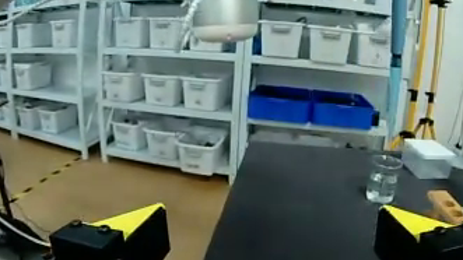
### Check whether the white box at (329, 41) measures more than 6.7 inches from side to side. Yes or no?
yes

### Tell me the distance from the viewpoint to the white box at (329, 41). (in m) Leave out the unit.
1.825

